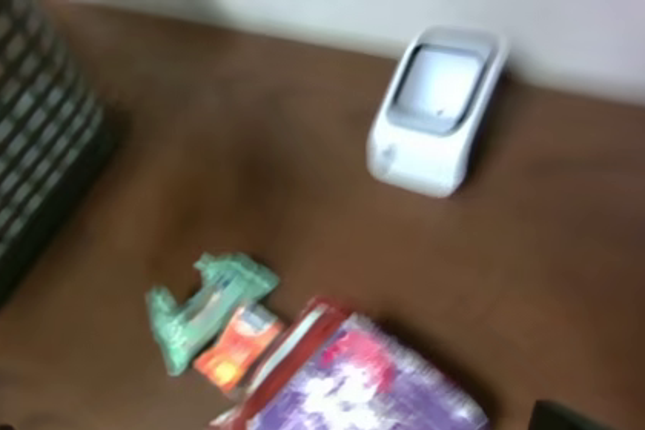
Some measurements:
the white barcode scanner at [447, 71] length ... 14.9 cm
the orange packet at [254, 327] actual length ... 8.0 cm
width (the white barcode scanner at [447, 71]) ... 8.9 cm
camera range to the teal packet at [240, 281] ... 47.4 cm
